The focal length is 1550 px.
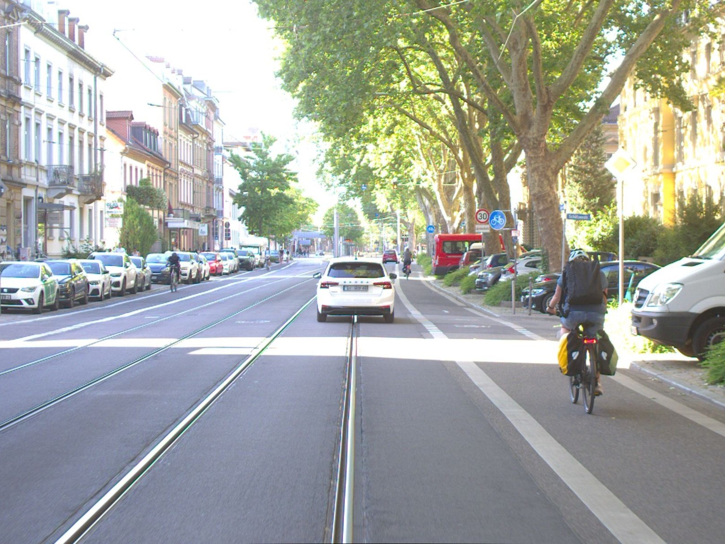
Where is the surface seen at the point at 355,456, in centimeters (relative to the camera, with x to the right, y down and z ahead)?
(-6, 142, 1207)

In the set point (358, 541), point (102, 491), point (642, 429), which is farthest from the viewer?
point (642, 429)

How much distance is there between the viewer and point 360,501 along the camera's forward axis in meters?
9.64

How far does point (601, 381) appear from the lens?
50.0 ft

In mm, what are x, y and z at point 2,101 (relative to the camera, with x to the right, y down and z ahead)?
(-14853, -6984, 64159)

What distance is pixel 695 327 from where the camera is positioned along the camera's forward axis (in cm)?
2016

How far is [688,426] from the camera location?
14839mm

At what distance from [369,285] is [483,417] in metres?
18.3

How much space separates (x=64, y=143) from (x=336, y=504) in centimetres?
7055

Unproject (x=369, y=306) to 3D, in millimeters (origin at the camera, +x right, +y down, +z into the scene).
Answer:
(151, 724, 33171)

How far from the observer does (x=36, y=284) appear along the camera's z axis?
43.3m

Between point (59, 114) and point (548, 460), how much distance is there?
67055 mm

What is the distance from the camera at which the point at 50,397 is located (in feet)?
54.5

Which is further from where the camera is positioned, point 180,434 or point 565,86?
point 565,86

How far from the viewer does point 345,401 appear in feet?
53.0

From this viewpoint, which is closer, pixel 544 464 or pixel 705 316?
pixel 544 464

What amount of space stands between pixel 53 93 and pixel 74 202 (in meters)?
5.52

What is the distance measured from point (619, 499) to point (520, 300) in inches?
1467

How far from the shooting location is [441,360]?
2246 cm

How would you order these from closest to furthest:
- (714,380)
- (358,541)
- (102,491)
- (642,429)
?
(358,541) < (102,491) < (642,429) < (714,380)

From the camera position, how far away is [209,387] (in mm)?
17785

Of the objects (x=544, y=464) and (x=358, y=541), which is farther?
(x=544, y=464)

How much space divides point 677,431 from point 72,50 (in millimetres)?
68774
